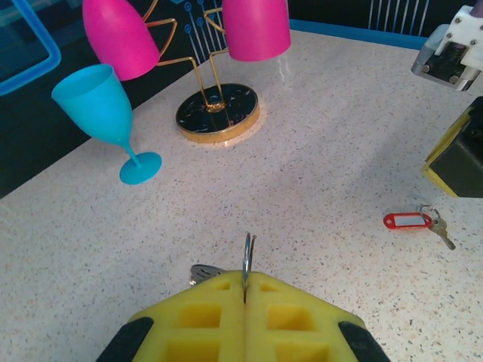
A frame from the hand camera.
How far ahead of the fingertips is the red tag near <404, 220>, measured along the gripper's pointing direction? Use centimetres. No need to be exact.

That'd be 22 centimetres.

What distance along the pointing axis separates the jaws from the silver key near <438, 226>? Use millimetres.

About 202 millimetres, forward only.

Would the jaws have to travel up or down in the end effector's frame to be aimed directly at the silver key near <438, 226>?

Move down.

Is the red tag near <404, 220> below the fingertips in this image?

No.

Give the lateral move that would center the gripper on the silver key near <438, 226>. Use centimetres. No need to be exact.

Should be 21 centimetres right.

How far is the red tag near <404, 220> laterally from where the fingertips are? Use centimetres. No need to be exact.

Should be 18 centimetres right.

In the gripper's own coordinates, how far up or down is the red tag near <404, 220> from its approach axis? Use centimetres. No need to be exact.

Go 12 centimetres down.

